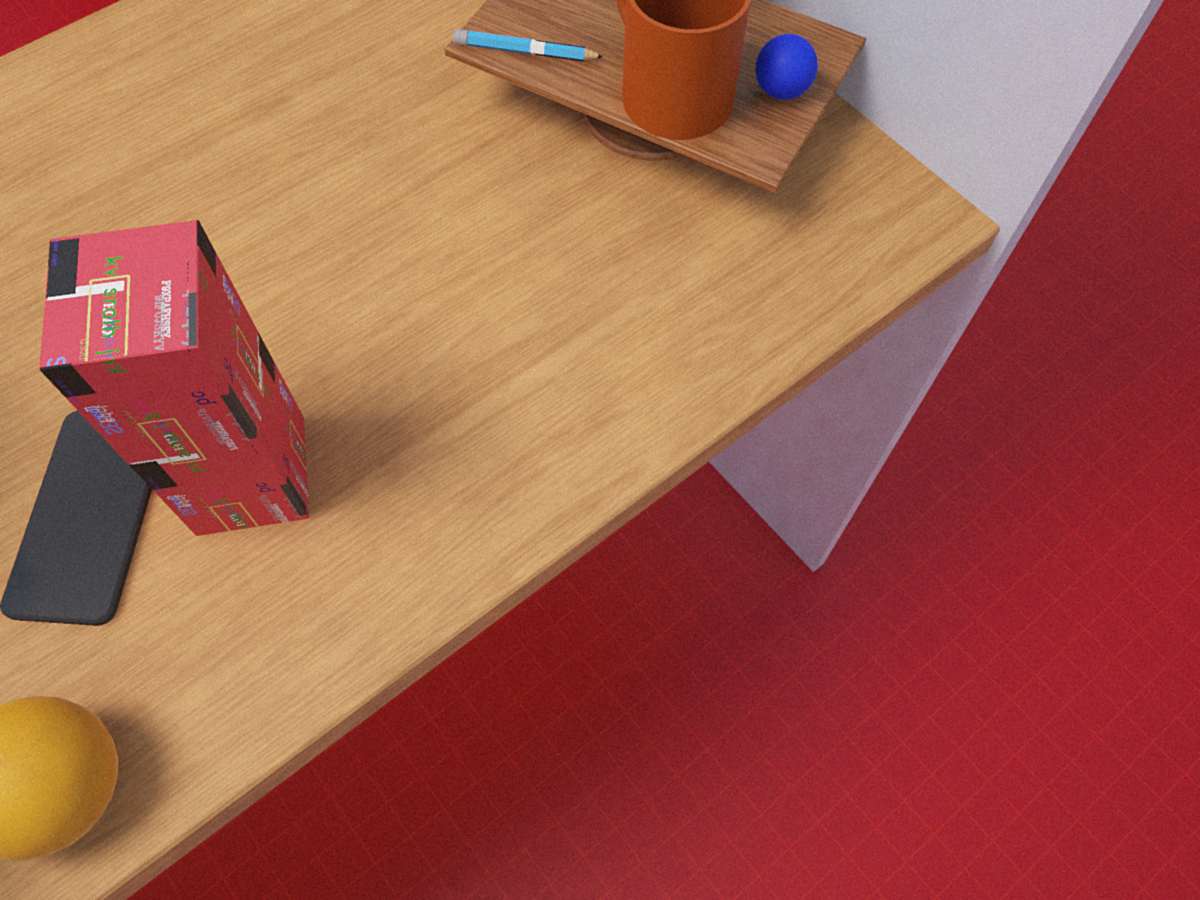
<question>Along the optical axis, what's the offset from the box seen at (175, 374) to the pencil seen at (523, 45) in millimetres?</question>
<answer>about 254 millimetres</answer>
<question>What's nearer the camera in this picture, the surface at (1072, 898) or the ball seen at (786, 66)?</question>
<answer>the ball seen at (786, 66)</answer>
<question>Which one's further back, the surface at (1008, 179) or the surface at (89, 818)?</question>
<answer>the surface at (1008, 179)</answer>
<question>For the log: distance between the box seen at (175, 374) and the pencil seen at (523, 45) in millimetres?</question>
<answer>about 388 millimetres</answer>
